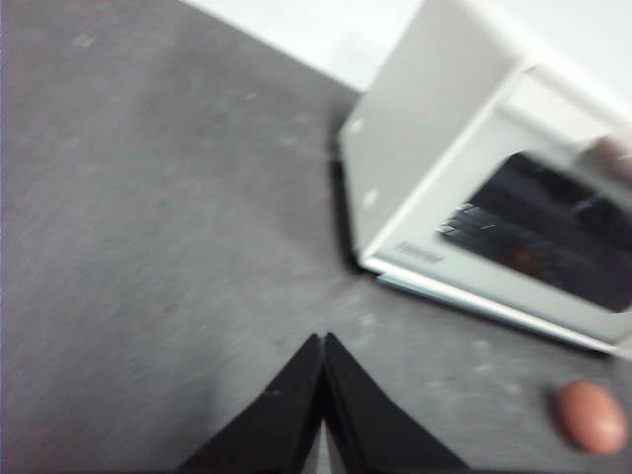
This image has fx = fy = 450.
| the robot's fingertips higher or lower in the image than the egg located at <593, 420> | higher |
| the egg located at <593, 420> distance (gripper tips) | 13.6 inches |
